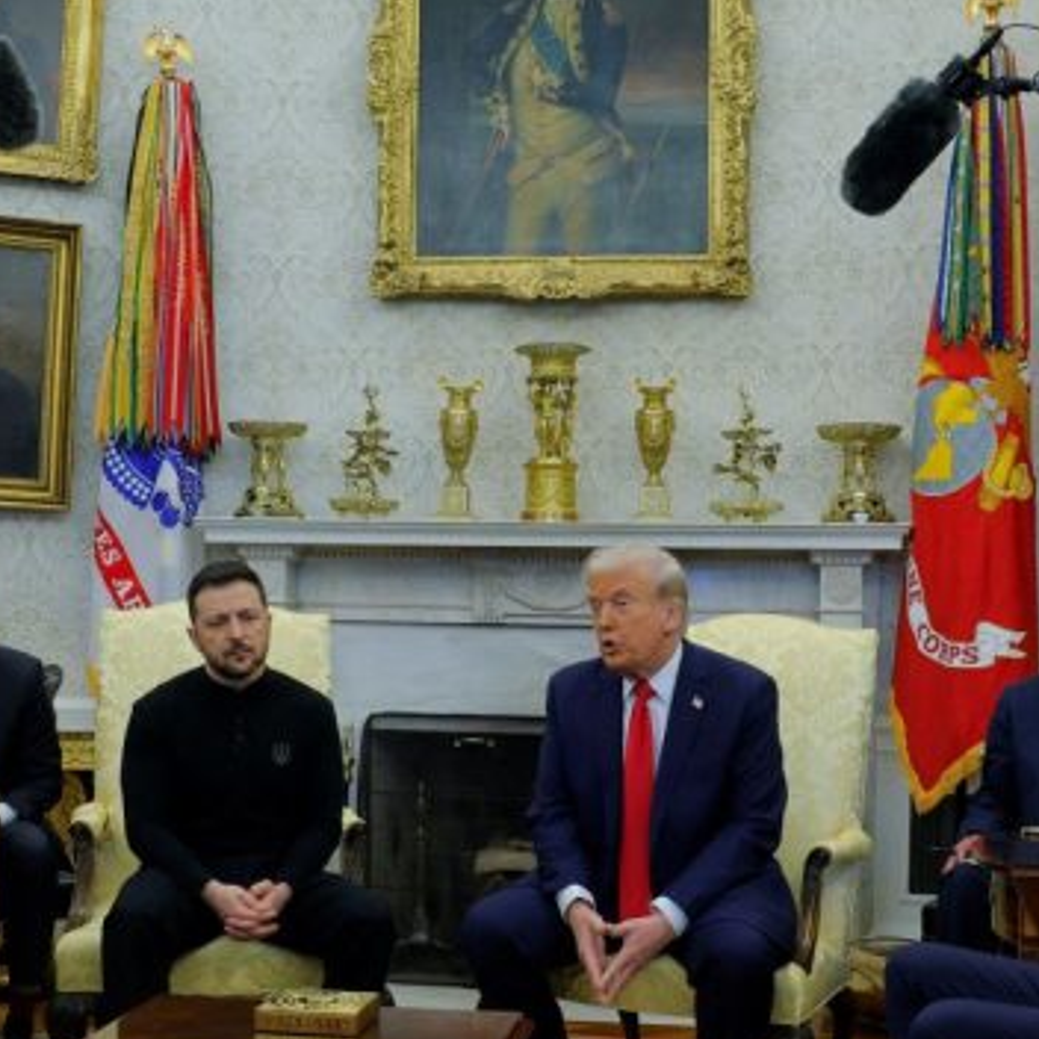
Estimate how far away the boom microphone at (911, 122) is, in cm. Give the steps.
Edge pixels: (1001, 30), (846, 205)
Real span parallel to the image plane ≈ 37.9 cm
Span in pixels = sqrt((1001 - 846)^2 + (205 - 30)^2) = 234 px
Focal length ≈ 1820 px
Distance from the camera = focal length * real span / span in pixels = 1820 * 37.9 / 234 = 294.8 cm
